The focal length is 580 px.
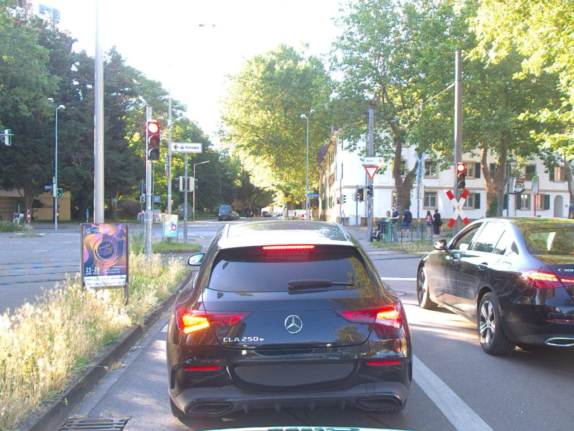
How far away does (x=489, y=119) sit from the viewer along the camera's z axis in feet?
109

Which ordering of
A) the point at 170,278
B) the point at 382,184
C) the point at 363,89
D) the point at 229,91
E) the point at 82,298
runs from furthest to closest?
the point at 229,91 > the point at 382,184 > the point at 363,89 > the point at 170,278 > the point at 82,298

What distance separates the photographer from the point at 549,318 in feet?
17.7

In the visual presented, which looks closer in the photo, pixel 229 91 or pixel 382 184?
pixel 382 184

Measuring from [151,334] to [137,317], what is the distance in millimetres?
296

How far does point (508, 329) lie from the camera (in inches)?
237

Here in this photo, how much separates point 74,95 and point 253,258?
59996mm

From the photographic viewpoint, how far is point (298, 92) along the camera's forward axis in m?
61.9

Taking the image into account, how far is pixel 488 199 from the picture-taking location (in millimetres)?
49282

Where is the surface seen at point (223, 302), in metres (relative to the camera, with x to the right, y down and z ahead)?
(-0.40, 0.52, 3.60)

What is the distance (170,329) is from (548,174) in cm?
6184

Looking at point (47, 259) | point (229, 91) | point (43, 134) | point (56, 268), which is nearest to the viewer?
point (56, 268)

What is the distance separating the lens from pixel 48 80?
43.6 meters

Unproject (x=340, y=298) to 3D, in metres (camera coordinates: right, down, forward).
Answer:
(0.33, 0.50, 3.64)

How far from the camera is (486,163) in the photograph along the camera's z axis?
195 feet

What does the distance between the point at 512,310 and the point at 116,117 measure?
199 ft

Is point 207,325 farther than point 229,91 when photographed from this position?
No

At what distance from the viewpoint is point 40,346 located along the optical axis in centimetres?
567

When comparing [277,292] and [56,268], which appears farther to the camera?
[56,268]

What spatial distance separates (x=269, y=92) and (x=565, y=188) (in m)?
33.5

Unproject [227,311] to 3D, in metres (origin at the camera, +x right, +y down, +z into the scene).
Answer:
(-0.37, 0.57, 3.64)

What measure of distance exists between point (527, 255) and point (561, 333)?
0.86 m

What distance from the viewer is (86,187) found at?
210 ft
